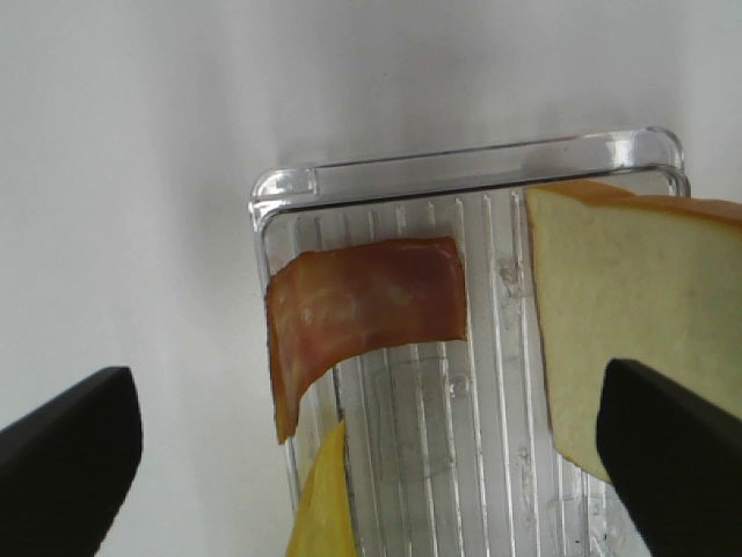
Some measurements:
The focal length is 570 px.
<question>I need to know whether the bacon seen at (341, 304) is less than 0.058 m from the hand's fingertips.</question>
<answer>No</answer>
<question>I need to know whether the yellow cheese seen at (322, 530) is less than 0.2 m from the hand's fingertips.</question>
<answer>Yes</answer>
